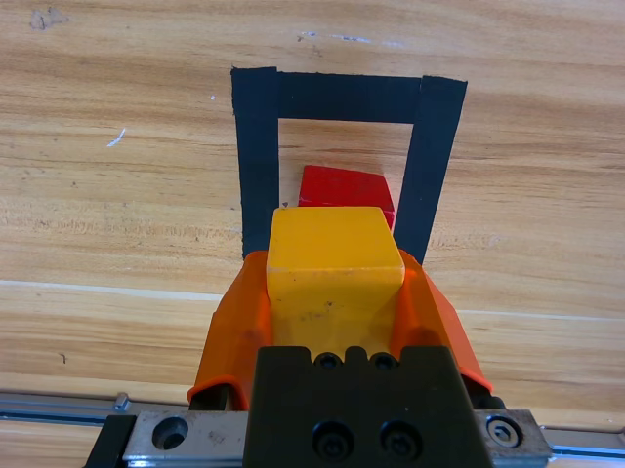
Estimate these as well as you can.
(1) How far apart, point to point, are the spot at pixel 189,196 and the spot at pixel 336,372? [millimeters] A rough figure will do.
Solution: 149 millimeters
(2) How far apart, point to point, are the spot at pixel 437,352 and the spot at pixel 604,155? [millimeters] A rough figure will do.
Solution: 160 millimeters
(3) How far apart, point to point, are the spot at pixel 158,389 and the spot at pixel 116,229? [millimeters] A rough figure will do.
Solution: 142 millimeters
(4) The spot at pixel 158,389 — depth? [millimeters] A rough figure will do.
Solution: 290 millimeters
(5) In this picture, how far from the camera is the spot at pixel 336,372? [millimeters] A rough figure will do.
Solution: 79 millimeters
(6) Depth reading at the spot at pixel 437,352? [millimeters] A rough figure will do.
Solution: 84 millimeters
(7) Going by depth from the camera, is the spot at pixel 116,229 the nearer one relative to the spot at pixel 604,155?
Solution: No
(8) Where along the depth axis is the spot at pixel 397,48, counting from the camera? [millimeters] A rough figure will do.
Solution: 158 millimeters
